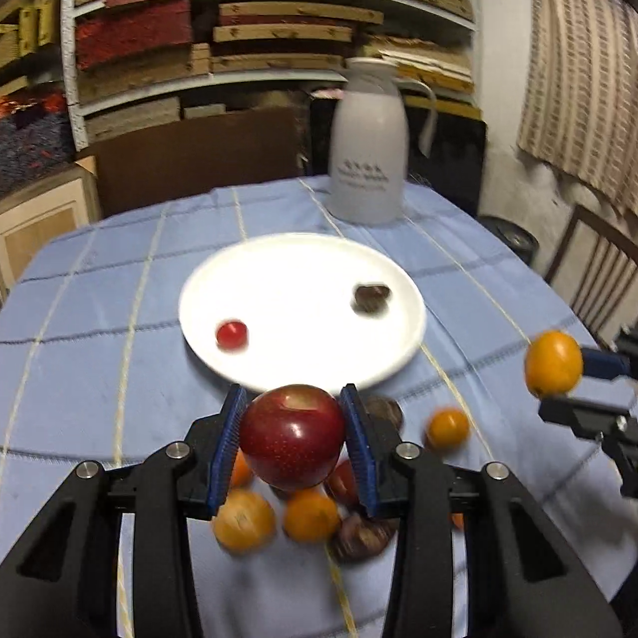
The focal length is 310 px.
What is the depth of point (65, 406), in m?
0.245
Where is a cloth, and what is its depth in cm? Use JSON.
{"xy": [61, 388], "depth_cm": 26.0}
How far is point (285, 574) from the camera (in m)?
0.153
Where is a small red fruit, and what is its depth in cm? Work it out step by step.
Pixel: (231, 334)
Edge pixels: (215, 335), (247, 335)
Span in pixels = 247 - 215 = 32 px
Physical span ≈ 3.0 cm
Distance = focal length * physical span / span in pixels = 310 * 3.0 / 32 = 29.1 cm
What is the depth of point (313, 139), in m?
1.091
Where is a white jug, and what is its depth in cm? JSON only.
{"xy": [368, 154], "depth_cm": 43.1}
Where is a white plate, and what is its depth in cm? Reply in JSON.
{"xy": [401, 349], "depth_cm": 27.2}
